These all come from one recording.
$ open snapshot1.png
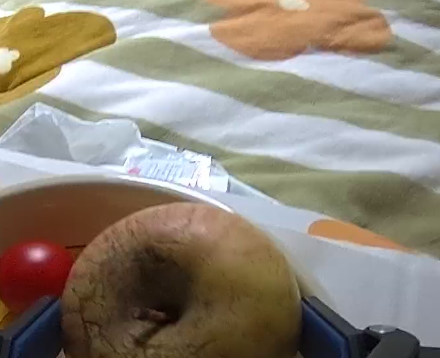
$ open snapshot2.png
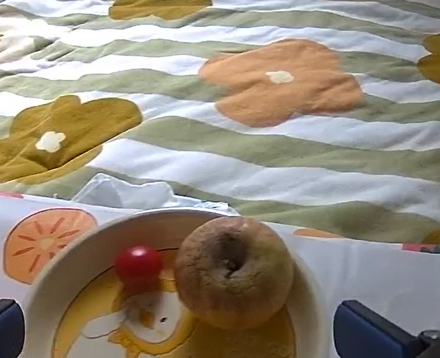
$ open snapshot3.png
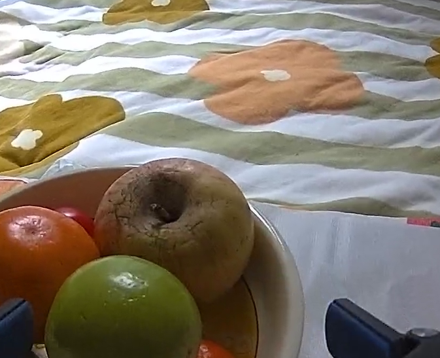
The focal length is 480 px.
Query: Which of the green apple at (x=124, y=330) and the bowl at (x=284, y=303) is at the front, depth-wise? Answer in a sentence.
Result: In this photo, of the green apple at (x=124, y=330) and the bowl at (x=284, y=303), the one closer to the camera is the green apple.
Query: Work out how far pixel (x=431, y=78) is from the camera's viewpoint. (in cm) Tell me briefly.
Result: Looking through the camera, pixel (x=431, y=78) is about 75.7 centimetres away.
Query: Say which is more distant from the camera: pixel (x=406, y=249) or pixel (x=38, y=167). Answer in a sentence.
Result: In this photo, of pixel (x=406, y=249) and pixel (x=38, y=167), the more distant one is pixel (x=38, y=167).
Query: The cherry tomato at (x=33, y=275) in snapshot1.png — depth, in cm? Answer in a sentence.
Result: Seen from the camera, the cherry tomato at (x=33, y=275) in snapshot1.png lies at a depth of 17.1 centimetres.
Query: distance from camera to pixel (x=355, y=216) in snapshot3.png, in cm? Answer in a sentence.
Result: Looking through the camera, pixel (x=355, y=216) in snapshot3.png is about 28.8 centimetres away.
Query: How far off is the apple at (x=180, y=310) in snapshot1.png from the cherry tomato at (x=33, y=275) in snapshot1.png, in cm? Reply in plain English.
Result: Straight-line distance, the cherry tomato at (x=33, y=275) in snapshot1.png to the apple at (x=180, y=310) in snapshot1.png: 8.6 centimetres.
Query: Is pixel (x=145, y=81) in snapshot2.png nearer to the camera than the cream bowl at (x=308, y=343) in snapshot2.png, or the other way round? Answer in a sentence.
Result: Of the two, the cream bowl at (x=308, y=343) in snapshot2.png and pixel (x=145, y=81) in snapshot2.png, the one nearest the camera is the cream bowl at (x=308, y=343) in snapshot2.png.
